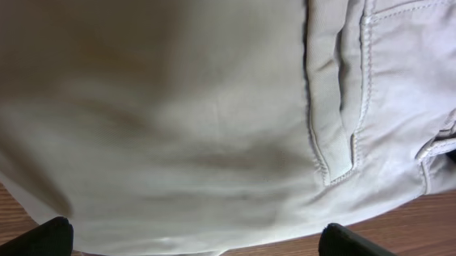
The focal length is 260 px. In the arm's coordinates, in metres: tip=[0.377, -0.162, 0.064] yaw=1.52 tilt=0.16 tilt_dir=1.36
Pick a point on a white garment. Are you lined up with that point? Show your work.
White garment: pixel (209, 122)
Spot straight below the gripper: (178, 143)
Offset right in the image: about 0.017 m
Offset up in the image: about 0.013 m
Image right, in the arm's axes = (cos(yaw), sin(yaw)) = (cos(1.52), sin(1.52)) = (0.051, 0.999)
Image up, in the arm's axes = (-sin(yaw), cos(yaw)) = (-0.999, 0.051)
Move = offset right * image right + offset up * image up = 0.017 * (0.051, 0.999) + 0.013 * (-0.999, 0.051) = (-0.012, 0.018) m
Goal = tip + move = (0.377, -0.162) + (-0.012, 0.018) = (0.365, -0.144) m
Distance to move = sqrt((-0.012)^2 + 0.018^2) = 0.022 m
Lined up (within 0.02 m)? 0.022 >= 0.02, so no
